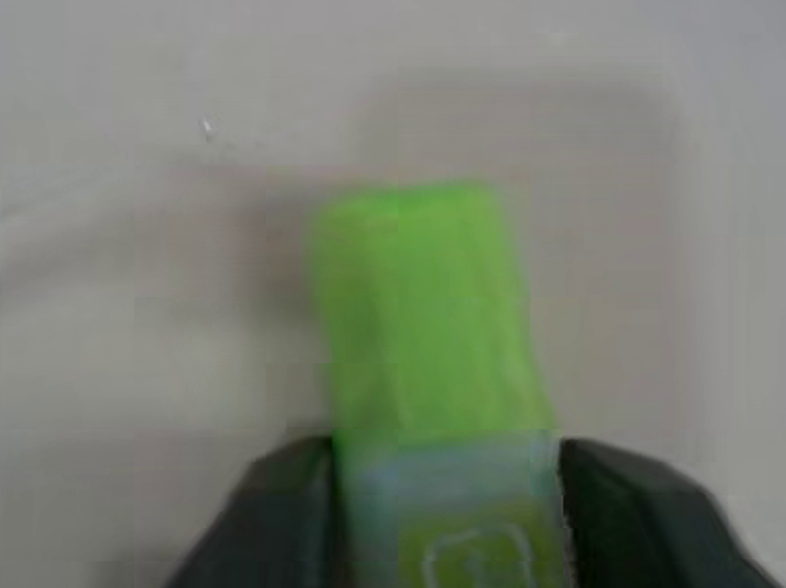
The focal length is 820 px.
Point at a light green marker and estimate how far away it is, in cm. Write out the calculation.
Position in the image: (440, 419)
Edge pixels: (356, 571), (564, 529)
Span in the image = √((564 − 356)² + (571 − 529)²) = 212 px
True span ≈ 2.4 cm
Depth = focal length × true span / span in the image = 820 × 2.4 / 212 = 9.3 cm
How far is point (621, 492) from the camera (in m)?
0.081
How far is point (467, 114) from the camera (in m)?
0.113
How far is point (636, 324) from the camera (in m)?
0.108
